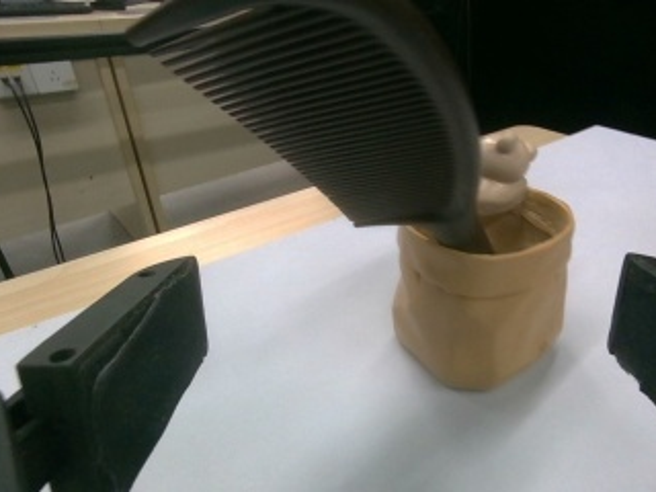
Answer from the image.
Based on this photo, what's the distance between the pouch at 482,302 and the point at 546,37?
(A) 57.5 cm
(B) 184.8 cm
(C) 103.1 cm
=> C
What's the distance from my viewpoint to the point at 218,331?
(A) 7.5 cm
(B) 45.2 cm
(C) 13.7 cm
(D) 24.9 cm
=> D
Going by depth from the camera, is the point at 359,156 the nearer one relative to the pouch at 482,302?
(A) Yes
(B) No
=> A
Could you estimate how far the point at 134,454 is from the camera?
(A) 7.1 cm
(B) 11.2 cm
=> A
